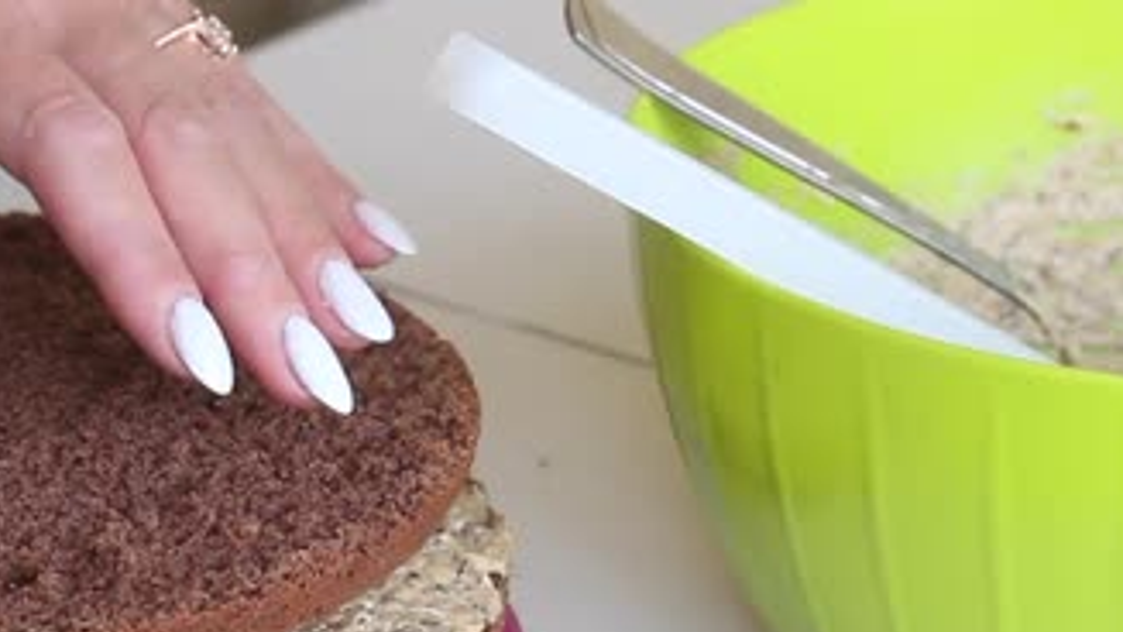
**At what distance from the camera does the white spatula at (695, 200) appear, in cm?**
About 85.8 cm.

